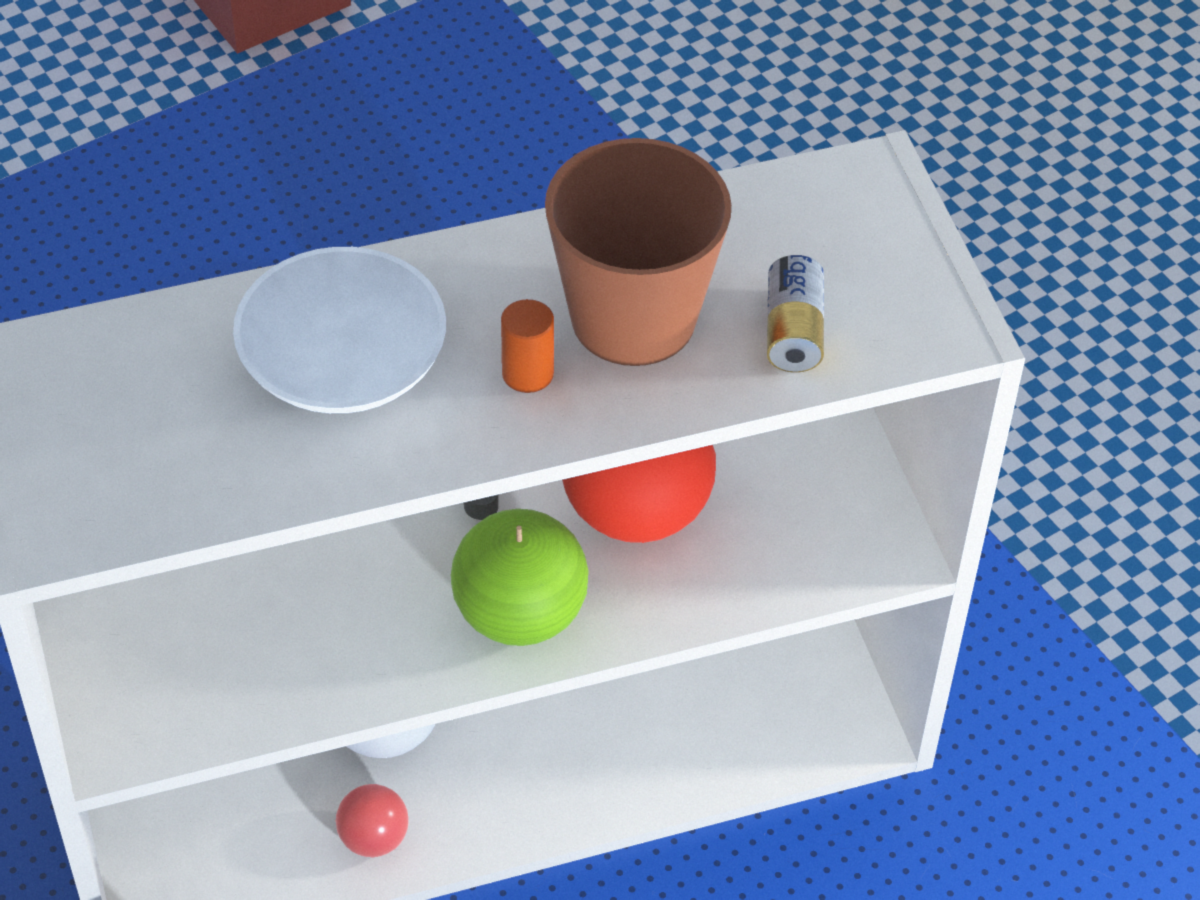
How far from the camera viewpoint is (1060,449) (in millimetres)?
2529

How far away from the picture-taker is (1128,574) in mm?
2440

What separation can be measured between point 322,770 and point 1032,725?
0.409 m

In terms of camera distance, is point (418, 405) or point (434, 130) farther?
point (434, 130)

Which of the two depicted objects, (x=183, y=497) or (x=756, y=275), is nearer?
(x=183, y=497)

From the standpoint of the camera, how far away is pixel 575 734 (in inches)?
58.88

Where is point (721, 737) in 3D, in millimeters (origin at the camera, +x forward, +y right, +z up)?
(1496, 69, -164)

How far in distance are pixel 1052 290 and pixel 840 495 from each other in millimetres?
1328

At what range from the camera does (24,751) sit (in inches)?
58.82

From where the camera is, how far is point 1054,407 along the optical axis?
100.83 inches

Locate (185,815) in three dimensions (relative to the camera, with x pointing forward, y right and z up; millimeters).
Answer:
(1459, -231, -203)

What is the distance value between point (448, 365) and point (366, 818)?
325mm

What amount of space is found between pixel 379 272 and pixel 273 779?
0.382 meters

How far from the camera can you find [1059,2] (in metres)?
2.918

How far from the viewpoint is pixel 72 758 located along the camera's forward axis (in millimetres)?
1275

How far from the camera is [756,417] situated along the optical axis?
1.187m

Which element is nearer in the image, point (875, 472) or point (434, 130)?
point (875, 472)
